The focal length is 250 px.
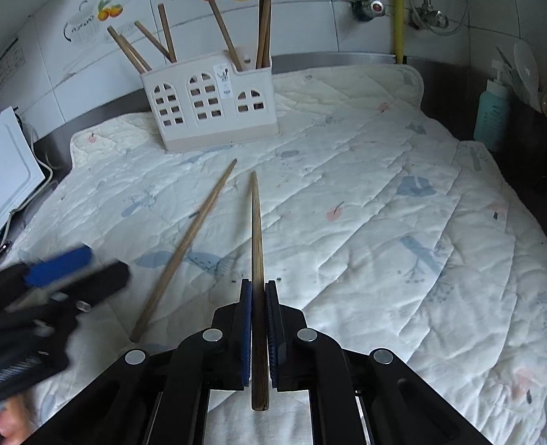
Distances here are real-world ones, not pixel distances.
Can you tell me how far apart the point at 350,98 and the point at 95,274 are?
1.510 ft

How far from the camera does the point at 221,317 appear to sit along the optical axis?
0.303 ft

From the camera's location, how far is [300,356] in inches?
2.89

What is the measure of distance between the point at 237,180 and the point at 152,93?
8.12 inches

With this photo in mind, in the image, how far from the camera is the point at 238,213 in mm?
231

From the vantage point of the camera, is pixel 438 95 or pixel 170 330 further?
pixel 438 95

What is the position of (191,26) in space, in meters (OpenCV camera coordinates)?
(-0.144, -0.368, 0.337)

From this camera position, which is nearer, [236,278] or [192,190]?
[236,278]

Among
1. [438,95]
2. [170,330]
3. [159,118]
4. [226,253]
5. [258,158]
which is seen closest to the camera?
[170,330]

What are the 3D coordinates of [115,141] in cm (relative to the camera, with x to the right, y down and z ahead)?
(-34.3, -18.1, 44.2)

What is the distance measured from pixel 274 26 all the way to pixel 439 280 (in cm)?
45.7

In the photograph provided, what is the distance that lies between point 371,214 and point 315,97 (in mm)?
294

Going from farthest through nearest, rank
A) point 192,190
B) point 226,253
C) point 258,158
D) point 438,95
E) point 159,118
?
1. point 438,95
2. point 159,118
3. point 258,158
4. point 192,190
5. point 226,253

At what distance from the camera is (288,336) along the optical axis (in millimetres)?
82

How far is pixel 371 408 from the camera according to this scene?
0.178 ft

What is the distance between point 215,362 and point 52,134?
2.435 feet

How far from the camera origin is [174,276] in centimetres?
18.1

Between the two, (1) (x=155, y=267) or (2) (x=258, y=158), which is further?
(2) (x=258, y=158)

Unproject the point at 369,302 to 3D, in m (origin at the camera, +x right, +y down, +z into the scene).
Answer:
(0.062, 0.051, 0.146)

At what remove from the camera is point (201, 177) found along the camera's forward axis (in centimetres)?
29.3

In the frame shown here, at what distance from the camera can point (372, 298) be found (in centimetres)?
14.7

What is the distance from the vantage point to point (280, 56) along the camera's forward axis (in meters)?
0.39

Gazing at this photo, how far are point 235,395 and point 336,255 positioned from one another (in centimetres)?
11.8
